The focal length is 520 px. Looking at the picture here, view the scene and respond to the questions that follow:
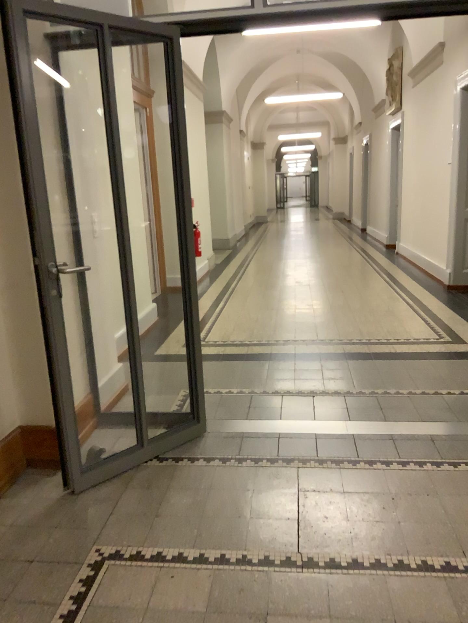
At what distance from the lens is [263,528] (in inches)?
82.2

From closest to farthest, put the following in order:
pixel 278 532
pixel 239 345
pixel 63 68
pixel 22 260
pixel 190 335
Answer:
pixel 278 532 < pixel 22 260 < pixel 190 335 < pixel 63 68 < pixel 239 345

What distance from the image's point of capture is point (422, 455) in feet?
8.52

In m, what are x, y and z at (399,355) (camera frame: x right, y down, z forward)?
(1.31, 0.40, 4.11)

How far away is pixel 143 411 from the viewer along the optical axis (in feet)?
10.0

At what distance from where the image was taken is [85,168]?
3107 mm

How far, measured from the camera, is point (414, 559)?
187 centimetres

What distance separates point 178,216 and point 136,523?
1464 millimetres

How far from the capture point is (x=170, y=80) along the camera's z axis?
2.56 m

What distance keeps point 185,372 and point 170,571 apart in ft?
6.30

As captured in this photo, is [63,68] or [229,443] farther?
[63,68]

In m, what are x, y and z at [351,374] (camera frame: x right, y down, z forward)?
(0.85, 0.50, 3.75)

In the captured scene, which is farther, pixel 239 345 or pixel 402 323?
pixel 402 323

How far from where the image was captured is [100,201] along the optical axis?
3.28 meters

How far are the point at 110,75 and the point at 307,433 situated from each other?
84.5 inches

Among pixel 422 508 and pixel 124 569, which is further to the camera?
pixel 422 508

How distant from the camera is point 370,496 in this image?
7.45 feet

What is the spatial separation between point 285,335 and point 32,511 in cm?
286

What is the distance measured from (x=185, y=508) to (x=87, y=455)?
56cm

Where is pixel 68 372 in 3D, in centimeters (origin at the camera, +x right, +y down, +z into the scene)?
(-72, 30, 227)

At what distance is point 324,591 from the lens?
175 cm

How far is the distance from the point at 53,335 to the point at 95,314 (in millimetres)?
900

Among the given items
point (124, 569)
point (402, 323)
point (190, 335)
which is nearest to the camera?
point (124, 569)
